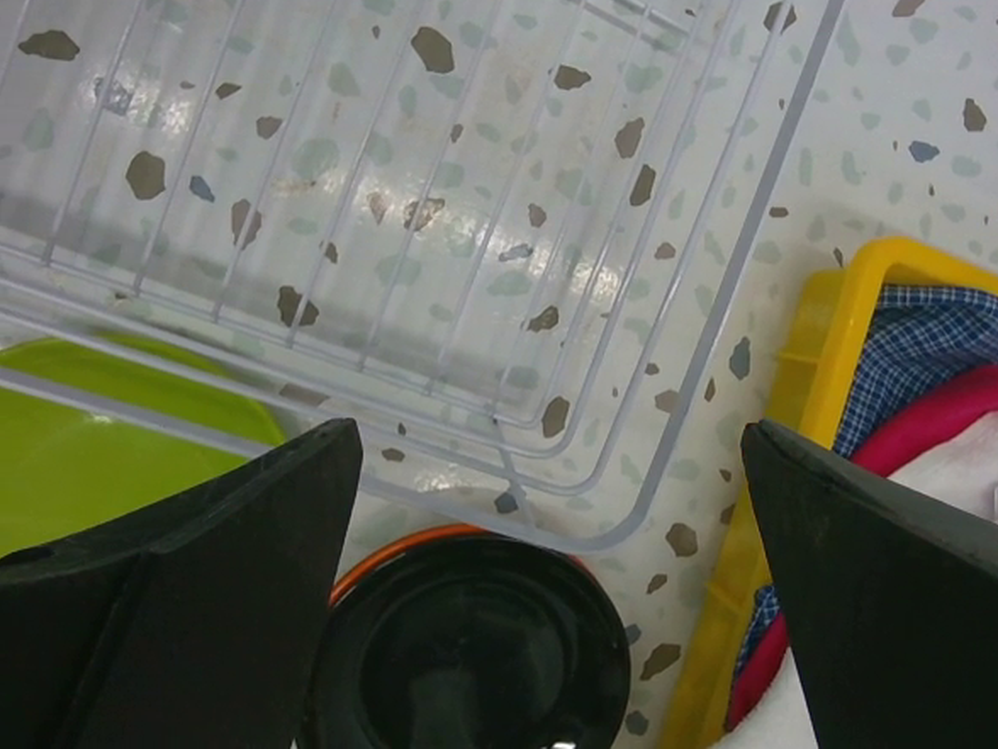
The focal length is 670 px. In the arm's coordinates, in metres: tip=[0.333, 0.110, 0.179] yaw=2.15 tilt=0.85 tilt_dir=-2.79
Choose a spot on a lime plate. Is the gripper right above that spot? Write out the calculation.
Lime plate: pixel (78, 469)
Where the gripper would land: (462, 371)
Error right in the picture: about -0.158 m
Error up in the picture: about -0.037 m
Picture right, in the arm's axes = (cos(yaw), sin(yaw)) = (cos(2.15), sin(2.15)) = (-0.547, 0.837)
Picture up, in the arm's axes = (-sin(yaw), cos(yaw)) = (-0.837, -0.547)
Move = error right * picture right + error up * picture up = -0.158 * (-0.547, 0.837) + (-0.037) * (-0.837, -0.547) = (0.117, -0.112) m
New position = tip + move = (0.333, 0.110) + (0.117, -0.112) = (0.450, -0.002) m
Length of the move = sqrt(0.117^2 + (-0.112)^2) = 0.162 m
Lined up (within 0.02 m)? 0.162 >= 0.02, so no
